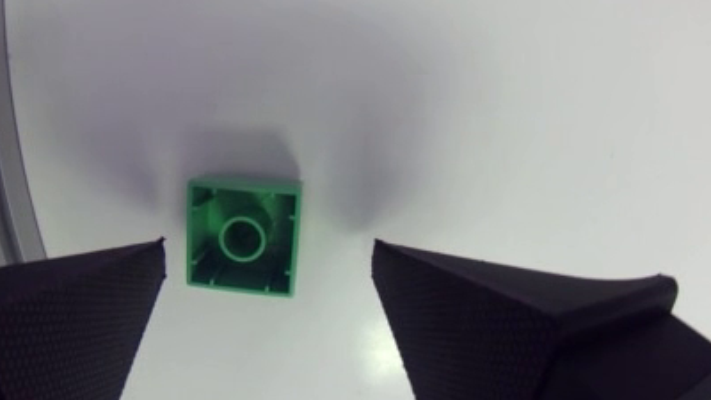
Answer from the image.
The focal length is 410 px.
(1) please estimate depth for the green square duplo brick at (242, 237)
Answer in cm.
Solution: Approximately 11.7 cm.
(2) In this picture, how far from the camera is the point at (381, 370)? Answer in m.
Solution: Approximately 0.146 m.
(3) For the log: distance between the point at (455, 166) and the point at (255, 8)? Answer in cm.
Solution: Approximately 8.5 cm.
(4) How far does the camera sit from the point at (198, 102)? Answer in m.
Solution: Approximately 0.122 m.
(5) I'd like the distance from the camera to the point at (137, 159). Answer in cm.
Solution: Approximately 12.4 cm.
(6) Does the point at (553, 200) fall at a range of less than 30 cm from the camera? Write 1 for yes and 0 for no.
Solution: 1
